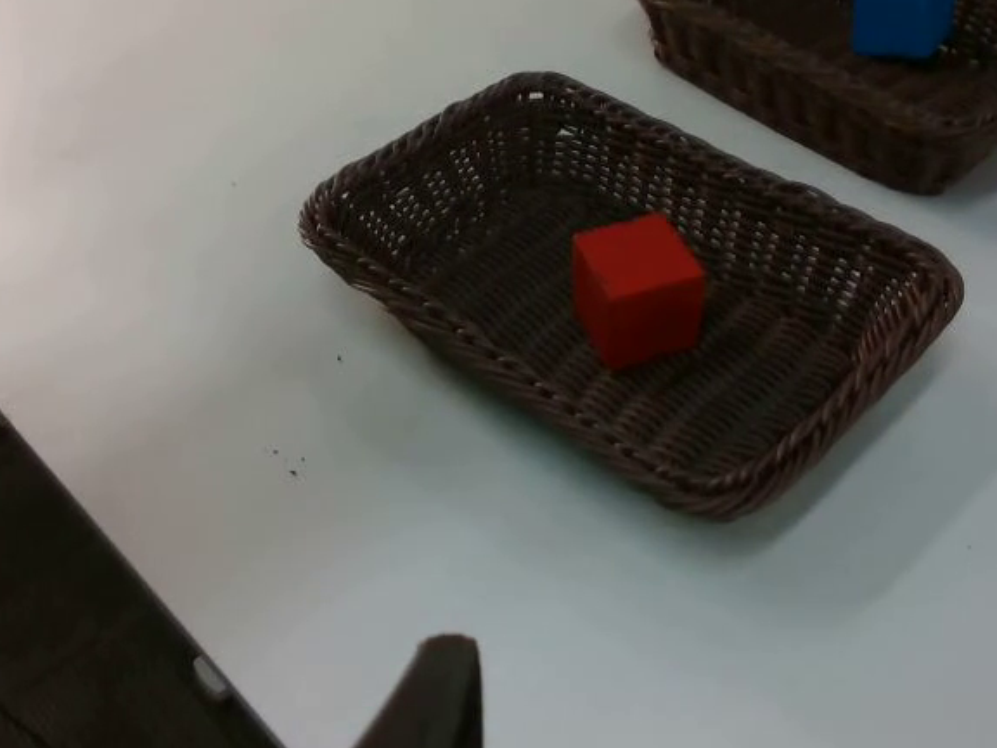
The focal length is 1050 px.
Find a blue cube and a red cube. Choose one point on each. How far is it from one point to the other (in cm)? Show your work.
Blue cube: pixel (904, 11), depth ≈ 65.7 cm
Red cube: pixel (636, 288), depth ≈ 49.0 cm
Gap in the image plane ≈ 26.4 cm
Depth gap = 65.7 - 49.0 = 16.7 cm
Straight-line distance = sqrt(gap in the image plane^2 + depth gap^2) = sqrt(26.4^2 + 16.7^2) = 31.2 cm
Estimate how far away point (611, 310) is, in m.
0.491
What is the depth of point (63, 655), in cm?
131.2
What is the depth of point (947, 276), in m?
0.478
